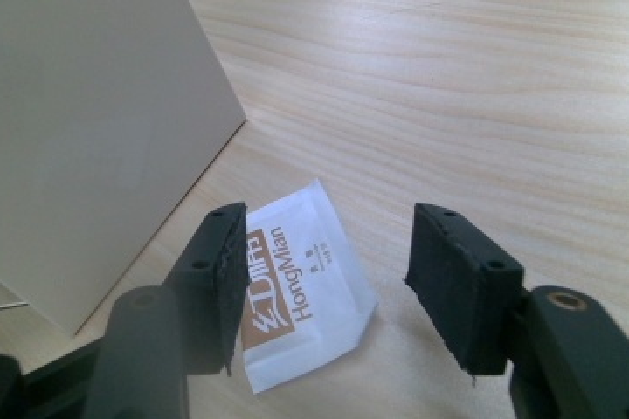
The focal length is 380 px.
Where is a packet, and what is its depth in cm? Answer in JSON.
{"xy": [311, 301], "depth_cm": 13.7}
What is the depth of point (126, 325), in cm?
6.2
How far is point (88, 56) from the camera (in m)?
0.12
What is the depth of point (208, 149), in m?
0.18
